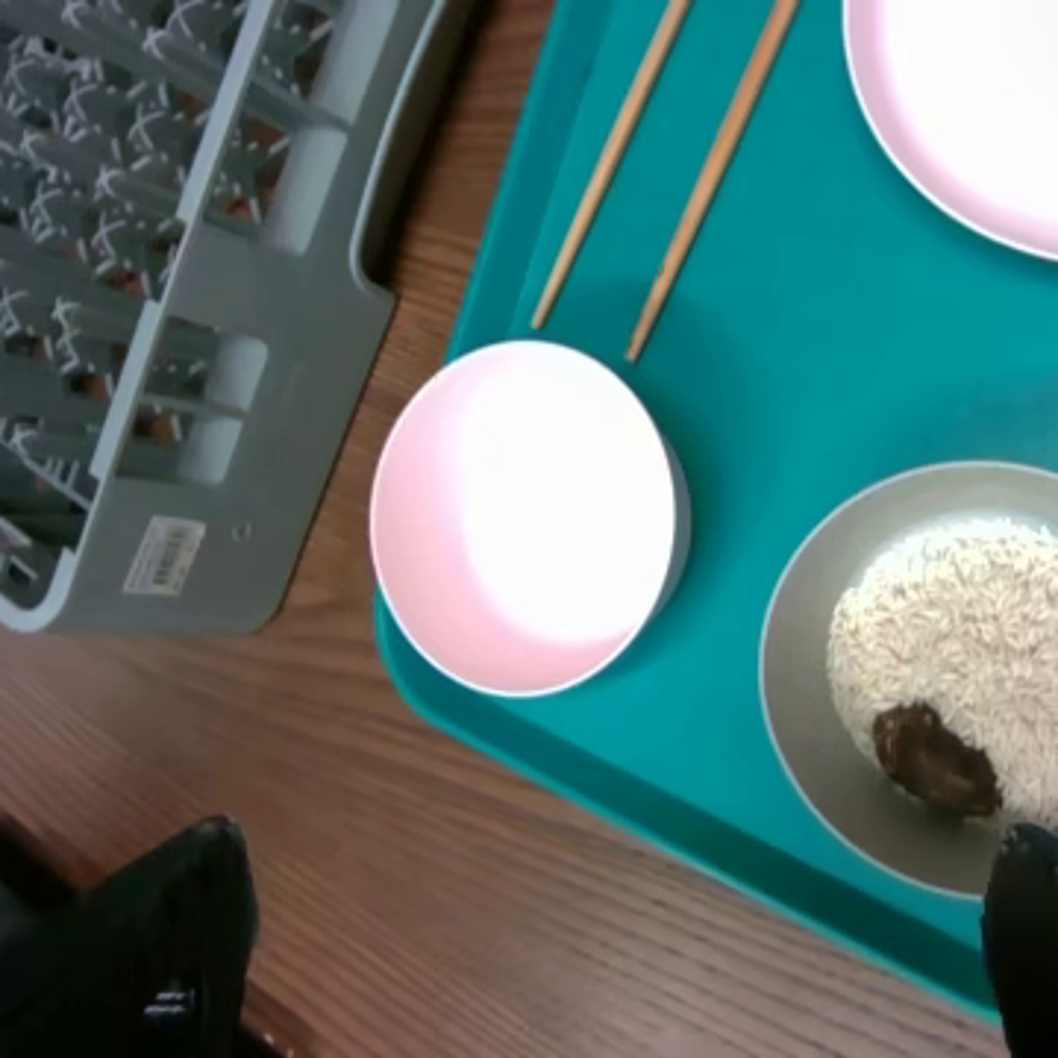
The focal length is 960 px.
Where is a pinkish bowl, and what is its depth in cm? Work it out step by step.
Pixel: (527, 509)
Endpoints: (409, 404), (635, 631)
Apparent size = sqrt((635 - 409)^2 + (631 - 404)^2) = 320 px
Real size ≈ 11.4 cm
Distance = focal length * real size / apparent size = 960 * 11.4 / 320 = 34.2 cm
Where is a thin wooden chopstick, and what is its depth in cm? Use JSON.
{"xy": [559, 274], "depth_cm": 36.7}
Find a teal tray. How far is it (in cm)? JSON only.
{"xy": [874, 348], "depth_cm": 31.8}
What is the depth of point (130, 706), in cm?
47.0
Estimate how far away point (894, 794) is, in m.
0.294
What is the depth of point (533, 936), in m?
0.370
